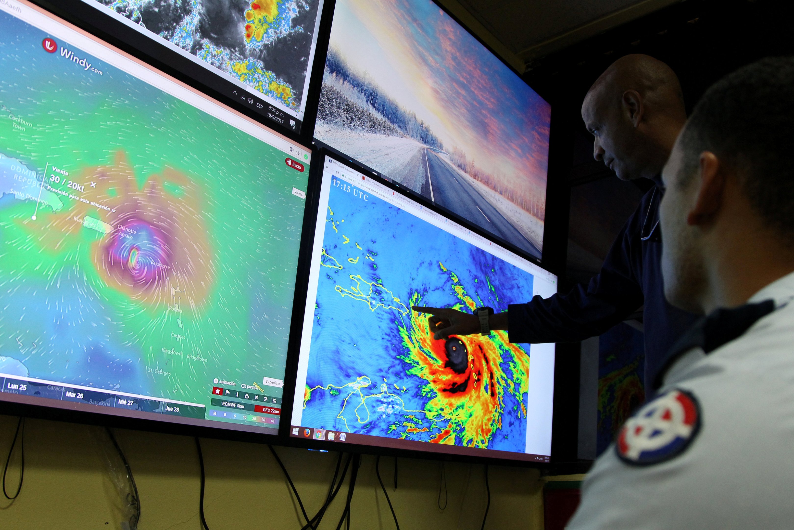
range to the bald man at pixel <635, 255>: 1.64 m.
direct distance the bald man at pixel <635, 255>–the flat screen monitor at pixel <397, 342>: 0.54 m.
